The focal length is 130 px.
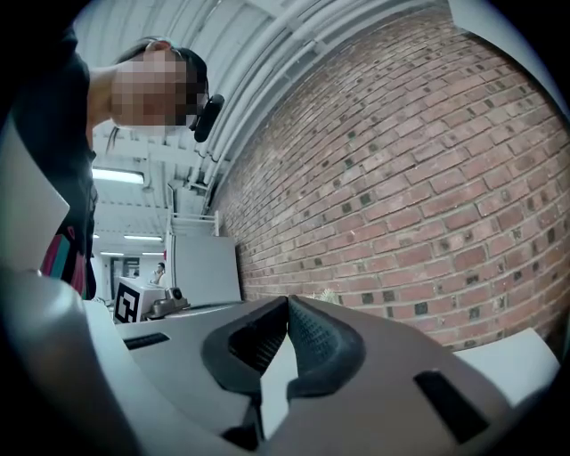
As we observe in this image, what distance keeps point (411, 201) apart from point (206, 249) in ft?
4.378

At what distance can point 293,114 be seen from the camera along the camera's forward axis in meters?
0.856

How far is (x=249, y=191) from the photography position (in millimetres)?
1237

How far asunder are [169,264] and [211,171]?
1.394m

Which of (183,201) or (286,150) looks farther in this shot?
(183,201)

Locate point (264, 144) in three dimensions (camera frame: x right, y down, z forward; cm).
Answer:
(-20.5, -75.5, 113.4)

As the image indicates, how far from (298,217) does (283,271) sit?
0.334 m

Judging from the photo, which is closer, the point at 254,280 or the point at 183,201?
the point at 254,280

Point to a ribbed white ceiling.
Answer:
[259,36]

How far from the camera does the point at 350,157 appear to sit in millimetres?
527

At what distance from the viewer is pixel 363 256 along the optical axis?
0.459 meters

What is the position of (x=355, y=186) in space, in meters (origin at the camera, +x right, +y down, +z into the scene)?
(0.285, -0.161, 0.505)

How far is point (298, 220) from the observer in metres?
0.729

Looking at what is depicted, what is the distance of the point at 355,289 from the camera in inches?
18.31

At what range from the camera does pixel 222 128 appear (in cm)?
127.6

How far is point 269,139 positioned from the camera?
42.22 inches

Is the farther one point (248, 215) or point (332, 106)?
point (248, 215)

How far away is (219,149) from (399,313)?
201.5 cm
